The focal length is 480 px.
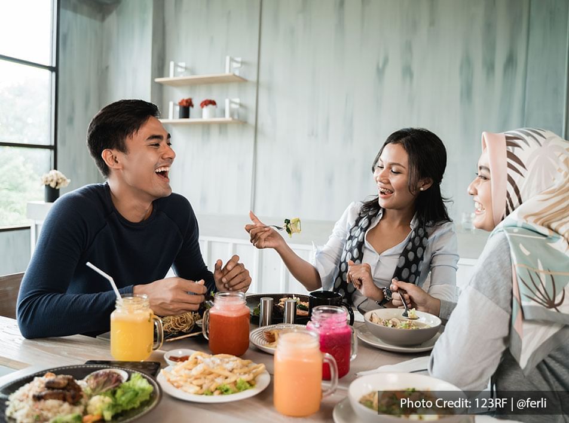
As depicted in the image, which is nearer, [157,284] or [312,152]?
[157,284]

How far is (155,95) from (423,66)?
275cm

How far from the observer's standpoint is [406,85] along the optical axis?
163 inches

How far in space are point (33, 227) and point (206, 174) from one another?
5.54 feet

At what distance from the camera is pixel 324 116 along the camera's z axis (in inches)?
175

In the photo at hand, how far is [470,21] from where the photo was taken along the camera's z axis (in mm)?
3912

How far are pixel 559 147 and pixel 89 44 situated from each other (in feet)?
17.3

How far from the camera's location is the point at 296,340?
3.15 ft

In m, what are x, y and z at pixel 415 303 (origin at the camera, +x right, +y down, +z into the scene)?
(0.44, 0.31, 1.59)

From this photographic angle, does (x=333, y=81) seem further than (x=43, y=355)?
Yes

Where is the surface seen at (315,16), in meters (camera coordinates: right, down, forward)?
(0.29, -1.82, 4.46)

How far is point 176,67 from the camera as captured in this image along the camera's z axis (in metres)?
5.00

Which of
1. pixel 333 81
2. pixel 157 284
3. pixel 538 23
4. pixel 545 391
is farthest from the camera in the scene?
pixel 333 81

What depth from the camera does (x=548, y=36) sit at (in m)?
3.68

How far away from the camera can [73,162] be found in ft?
16.9

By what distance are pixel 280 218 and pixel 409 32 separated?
204 centimetres

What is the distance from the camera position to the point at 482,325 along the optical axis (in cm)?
97

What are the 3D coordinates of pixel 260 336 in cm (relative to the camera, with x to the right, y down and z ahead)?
(-7, 36, 136)

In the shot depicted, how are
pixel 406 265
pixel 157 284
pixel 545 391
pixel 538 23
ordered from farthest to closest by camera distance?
pixel 538 23 > pixel 406 265 > pixel 157 284 > pixel 545 391

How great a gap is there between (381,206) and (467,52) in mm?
2494

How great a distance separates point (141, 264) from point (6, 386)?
0.88 meters

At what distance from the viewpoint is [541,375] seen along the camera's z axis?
106 centimetres

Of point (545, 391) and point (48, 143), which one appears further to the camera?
point (48, 143)
